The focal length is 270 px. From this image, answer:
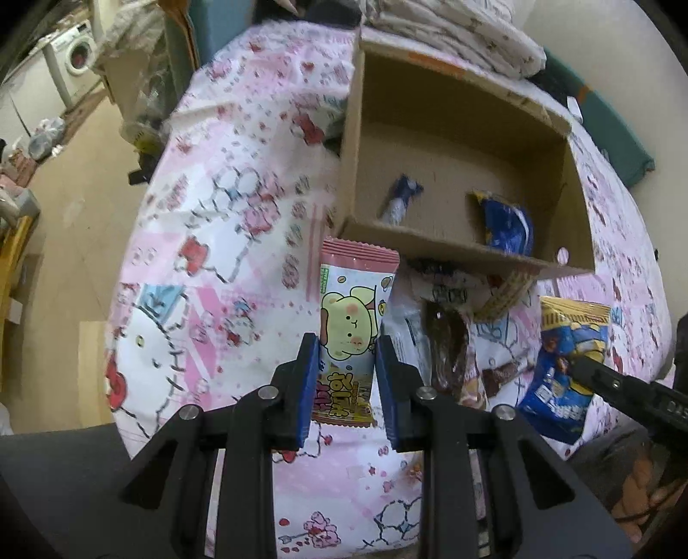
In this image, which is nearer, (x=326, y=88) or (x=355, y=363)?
(x=355, y=363)

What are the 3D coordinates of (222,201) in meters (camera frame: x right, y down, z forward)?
(-0.127, -0.077, 0.246)

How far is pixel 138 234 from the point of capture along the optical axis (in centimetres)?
23.0

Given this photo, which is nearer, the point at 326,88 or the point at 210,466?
the point at 210,466

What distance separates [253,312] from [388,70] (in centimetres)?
26.0

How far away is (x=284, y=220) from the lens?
24.9 centimetres

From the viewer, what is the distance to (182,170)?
261 mm

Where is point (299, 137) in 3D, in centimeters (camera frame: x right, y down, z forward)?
(-5.7, -17.3, 29.6)

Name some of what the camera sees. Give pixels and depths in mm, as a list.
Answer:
- open cardboard box [430, 112]: 253 mm
- pink cartoon bedspread [193, 257]: 215 mm
- pink snack packet [353, 326]: 117 mm
- blue bag [508, 226]: 253 mm
- small dark blue bar [399, 199]: 258 mm
- dark brown wrapped snack [447, 339]: 221 mm

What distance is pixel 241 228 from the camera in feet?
0.775

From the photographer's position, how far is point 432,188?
0.917 feet

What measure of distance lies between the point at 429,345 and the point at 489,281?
0.401 feet

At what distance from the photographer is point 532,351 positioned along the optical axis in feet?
0.803

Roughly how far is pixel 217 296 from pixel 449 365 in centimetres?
20.6

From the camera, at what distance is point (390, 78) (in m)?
0.211

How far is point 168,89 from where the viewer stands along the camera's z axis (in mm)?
381

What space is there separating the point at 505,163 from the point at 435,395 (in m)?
0.370

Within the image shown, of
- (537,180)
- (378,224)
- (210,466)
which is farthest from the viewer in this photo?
(537,180)
